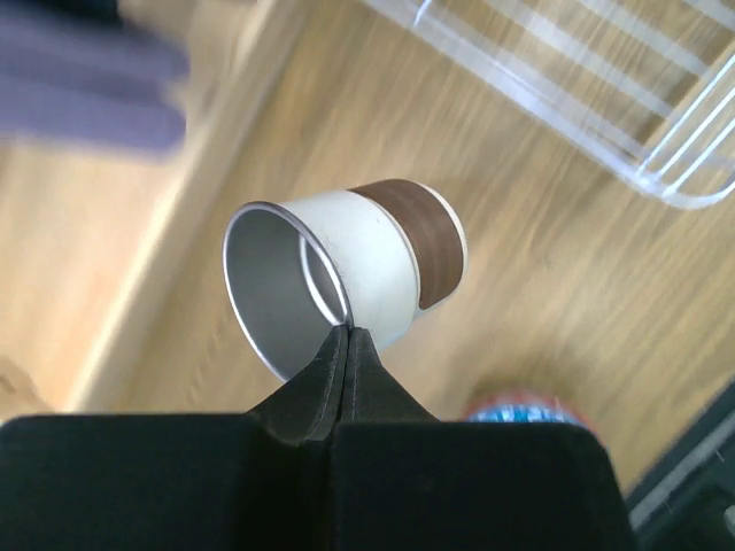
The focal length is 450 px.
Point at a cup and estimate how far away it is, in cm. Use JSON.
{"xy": [368, 270], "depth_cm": 15.2}
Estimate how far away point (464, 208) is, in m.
0.369
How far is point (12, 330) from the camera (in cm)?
52.6
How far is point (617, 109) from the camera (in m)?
0.326
